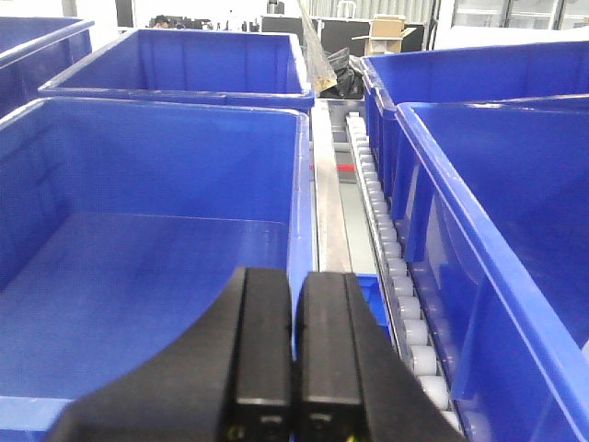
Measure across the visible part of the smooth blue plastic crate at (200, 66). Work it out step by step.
Actual size ≈ 35.7 cm
Edges: (84, 59), (305, 73)
Size in pixels = √((305 − 84)² + (73 − 59)²) = 221 px
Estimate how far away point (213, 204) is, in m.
0.612
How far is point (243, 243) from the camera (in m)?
0.579
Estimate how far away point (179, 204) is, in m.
0.613
